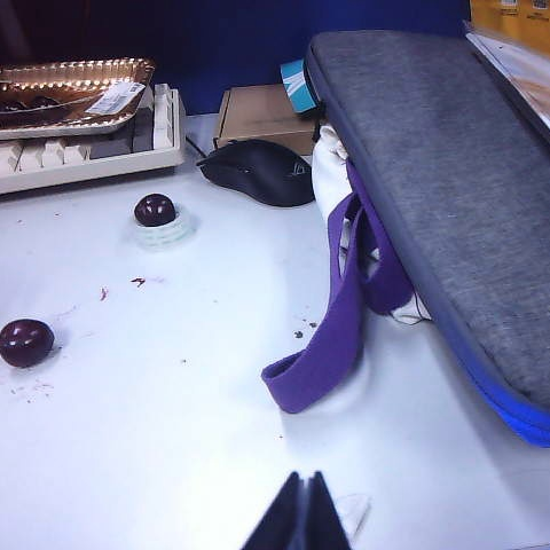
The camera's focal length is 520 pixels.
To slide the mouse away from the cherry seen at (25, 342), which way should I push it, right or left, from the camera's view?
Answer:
Right.
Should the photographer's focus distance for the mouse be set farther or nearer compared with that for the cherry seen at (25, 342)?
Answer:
Farther.
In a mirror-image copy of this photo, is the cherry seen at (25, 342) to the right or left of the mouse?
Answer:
Right.
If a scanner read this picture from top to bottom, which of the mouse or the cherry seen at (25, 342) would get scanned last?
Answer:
The cherry.
